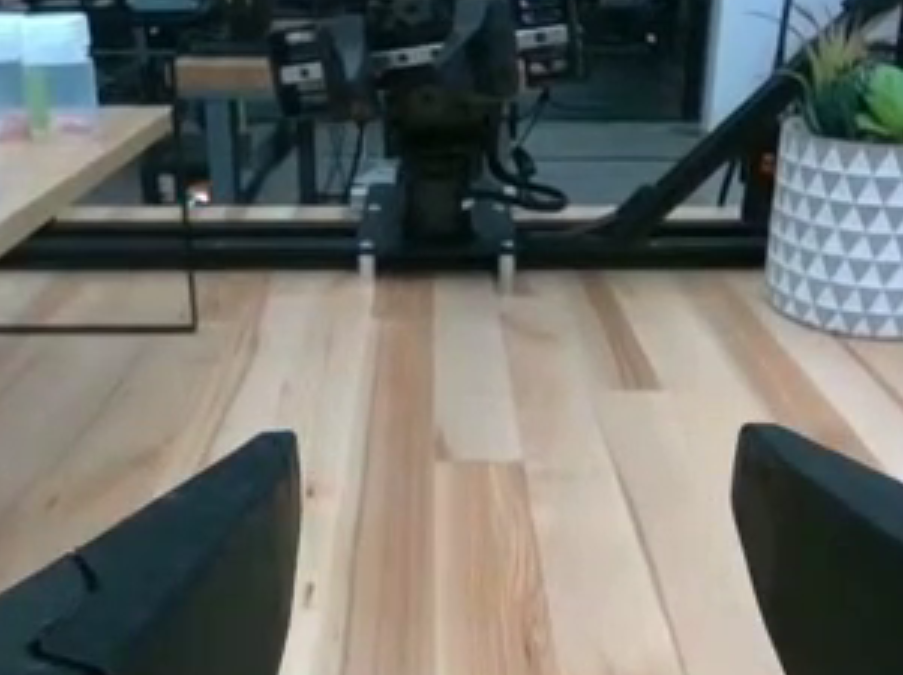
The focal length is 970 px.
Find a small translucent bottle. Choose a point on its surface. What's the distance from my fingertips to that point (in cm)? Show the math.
Where the fingertips would meet: pixel (517, 473), depth ≈ 11.0 cm
Small translucent bottle: pixel (61, 73), depth ≈ 48.8 cm
Ahead = object depth - fingertip depth = 48.8 - 11.0 = 37.8 cm
Right of the fingertips ≈ -19.4 cm
Down from the fingertips ≈ -13.5 cm
Distance = sqrt(ahead^2 + right^2 + down^2) = sqrt(37.8^2 + (-19.4)^2 + (-13.5)^2) = 44.6 cm
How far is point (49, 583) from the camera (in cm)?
6.9
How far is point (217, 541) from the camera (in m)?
0.077
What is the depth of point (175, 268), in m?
0.763
